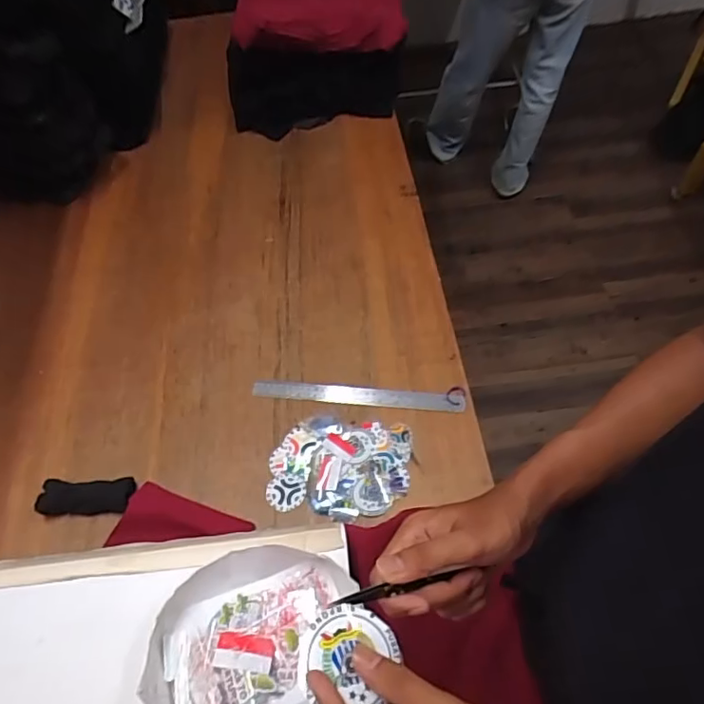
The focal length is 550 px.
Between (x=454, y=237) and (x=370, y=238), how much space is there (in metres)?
1.052

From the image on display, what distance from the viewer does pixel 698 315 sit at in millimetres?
1854

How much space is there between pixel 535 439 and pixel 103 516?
1.227 meters

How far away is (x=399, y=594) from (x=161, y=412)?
23.32 inches

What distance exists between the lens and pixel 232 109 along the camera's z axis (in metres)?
1.215

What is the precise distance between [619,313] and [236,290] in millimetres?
1460

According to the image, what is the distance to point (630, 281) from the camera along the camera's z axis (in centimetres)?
195.2

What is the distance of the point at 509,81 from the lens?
234.5 cm

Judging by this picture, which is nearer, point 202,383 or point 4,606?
point 4,606

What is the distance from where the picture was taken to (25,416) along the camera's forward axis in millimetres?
874

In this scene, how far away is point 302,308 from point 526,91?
146.2 centimetres

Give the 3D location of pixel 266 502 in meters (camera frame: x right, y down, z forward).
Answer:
(-0.119, 0.210, 0.767)

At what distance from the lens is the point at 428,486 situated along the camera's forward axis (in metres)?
0.767

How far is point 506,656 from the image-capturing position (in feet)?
2.117

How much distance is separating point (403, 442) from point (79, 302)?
0.623 meters

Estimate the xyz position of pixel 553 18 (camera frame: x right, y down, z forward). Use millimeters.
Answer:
(623, -1025, 1730)

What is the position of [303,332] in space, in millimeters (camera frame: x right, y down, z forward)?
(-78, -30, 911)

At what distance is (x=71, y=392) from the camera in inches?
35.20

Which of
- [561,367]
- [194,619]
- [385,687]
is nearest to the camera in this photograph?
[385,687]

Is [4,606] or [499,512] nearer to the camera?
[499,512]

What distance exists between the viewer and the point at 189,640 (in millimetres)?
516

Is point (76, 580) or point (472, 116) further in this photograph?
point (472, 116)

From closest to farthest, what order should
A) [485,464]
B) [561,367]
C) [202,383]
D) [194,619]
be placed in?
[194,619]
[485,464]
[202,383]
[561,367]
